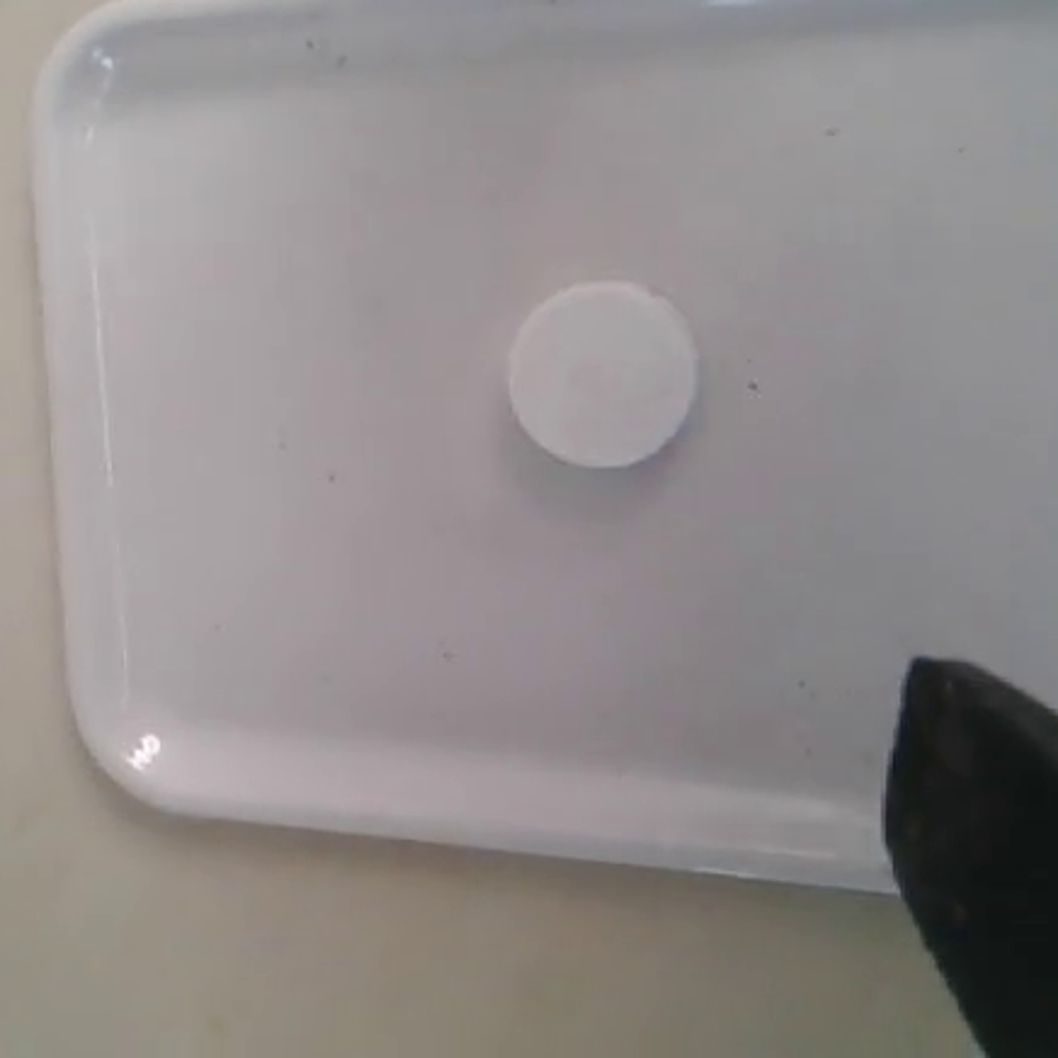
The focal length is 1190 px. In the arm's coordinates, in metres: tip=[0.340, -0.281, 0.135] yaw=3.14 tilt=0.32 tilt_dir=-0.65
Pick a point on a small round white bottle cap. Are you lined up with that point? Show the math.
Small round white bottle cap: pixel (603, 360)
Where the gripper would land: (600, 463)
Gap right in the picture ≈ -0.001 m
Gap up in the picture ≈ 0.022 m
Picture right, in the arm's axes = (cos(yaw), sin(yaw)) = (cos(3.14), sin(3.14)) = (-1.000, 0.002)
Picture up, in the arm's axes = (-sin(yaw), cos(yaw)) = (-0.002, -1.000)
Move = gap right × picture right + gap up × picture up = -0.001 × (-1.000, 0.002) + 0.022 × (-0.002, -1.000) = (0.001, -0.022) m
New position = tip + move = (0.340, -0.281) + (0.001, -0.022) = (0.341, -0.303) m
Distance to move = √(0.001² + (-0.022)²) = 0.022 m
Lined up (within 0.02 m)? 0.022 ≥ 0.02, so no
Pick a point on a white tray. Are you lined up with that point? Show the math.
White tray: pixel (894, 149)
Where the gripper would land: (600, 463)
Gap right in the picture ≈ 0.056 m
Gap up in the picture ≈ 0.066 m
Picture right, in the arm's axes = (cos(yaw), sin(yaw)) = (cos(3.14), sin(3.14)) = (-1.000, 0.002)
Picture up, in the arm's axes = (-sin(yaw), cos(yaw)) = (-0.002, -1.000)
Move = gap right × picture right + gap up × picture up = 0.056 × (-1.000, 0.002) + 0.066 × (-0.002, -1.000) = (-0.056, -0.066) m
New position = tip + move = (0.340, -0.281) + (-0.056, -0.066) = (0.284, -0.347) m
Distance to move = √((-0.056)² + (-0.066)²) = 0.087 m
Lined up (within 0.02 m)? 0.087 ≥ 0.02, so no
